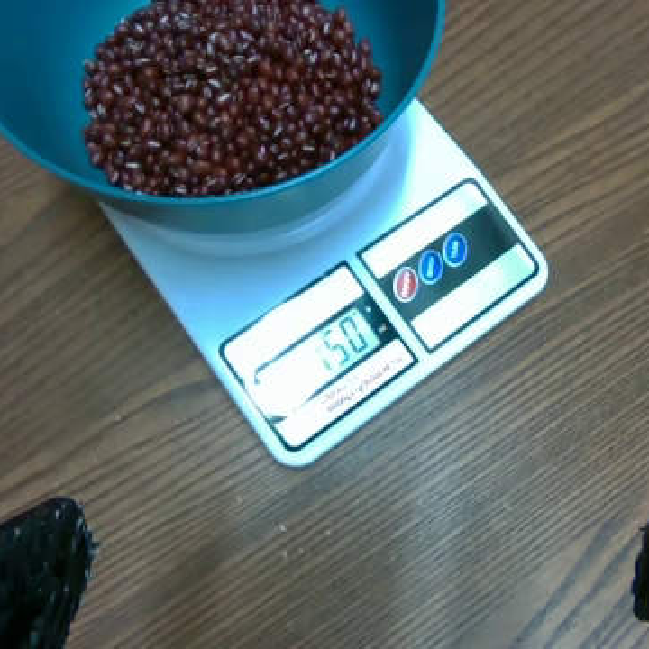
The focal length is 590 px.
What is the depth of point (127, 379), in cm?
26.2
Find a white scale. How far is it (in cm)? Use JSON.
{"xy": [327, 305], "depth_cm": 25.6}
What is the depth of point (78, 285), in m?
0.272
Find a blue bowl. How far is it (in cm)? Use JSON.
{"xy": [26, 42], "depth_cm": 21.9}
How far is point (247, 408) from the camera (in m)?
0.244
